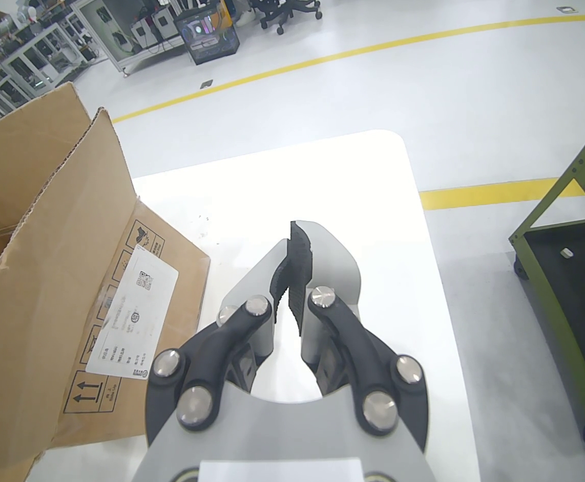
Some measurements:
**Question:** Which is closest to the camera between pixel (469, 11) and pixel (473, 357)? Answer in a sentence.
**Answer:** Pixel (473, 357) is closer.

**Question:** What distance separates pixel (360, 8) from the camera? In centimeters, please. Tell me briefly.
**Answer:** Estimated at 215.8 cm.

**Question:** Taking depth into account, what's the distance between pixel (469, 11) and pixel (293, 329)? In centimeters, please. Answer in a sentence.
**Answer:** The distance is about 275.6 cm.

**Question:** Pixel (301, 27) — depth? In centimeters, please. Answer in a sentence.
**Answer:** Its depth is about 225.4 cm.

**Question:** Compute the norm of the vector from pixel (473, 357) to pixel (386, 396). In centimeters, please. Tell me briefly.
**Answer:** Just about 91.4 cm.

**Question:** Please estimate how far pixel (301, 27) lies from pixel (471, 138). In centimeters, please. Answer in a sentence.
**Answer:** It's about 208.2 cm.

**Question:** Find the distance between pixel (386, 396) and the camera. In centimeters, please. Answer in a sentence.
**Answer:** The depth is 5.8 cm.

